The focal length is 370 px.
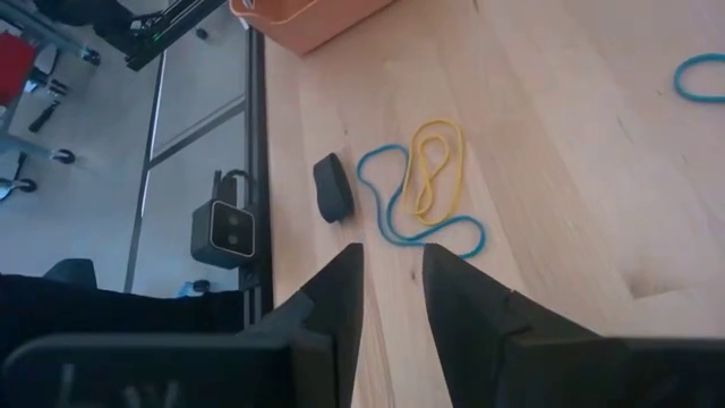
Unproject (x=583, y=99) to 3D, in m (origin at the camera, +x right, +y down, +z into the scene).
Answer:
(0.142, -0.066, 0.231)

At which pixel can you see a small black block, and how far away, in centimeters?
(331, 188), 29.1 centimeters

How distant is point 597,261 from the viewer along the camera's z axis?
197mm

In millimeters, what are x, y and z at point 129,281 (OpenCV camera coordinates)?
(-1251, 429, 1984)

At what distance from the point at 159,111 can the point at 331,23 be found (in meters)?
2.64

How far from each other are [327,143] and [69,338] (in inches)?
12.16

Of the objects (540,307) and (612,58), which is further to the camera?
(612,58)

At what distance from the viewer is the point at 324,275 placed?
3.14 inches

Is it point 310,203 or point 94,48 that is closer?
point 310,203

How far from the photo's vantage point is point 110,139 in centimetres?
281.2

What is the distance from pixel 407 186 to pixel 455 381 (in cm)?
20.1

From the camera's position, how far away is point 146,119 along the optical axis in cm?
262.6

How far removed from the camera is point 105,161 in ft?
8.85

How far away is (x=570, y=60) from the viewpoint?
24.5 centimetres

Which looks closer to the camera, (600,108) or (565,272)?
(565,272)

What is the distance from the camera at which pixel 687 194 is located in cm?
18.7

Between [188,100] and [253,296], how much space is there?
8.001ft

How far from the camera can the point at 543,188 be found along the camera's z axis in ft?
0.74
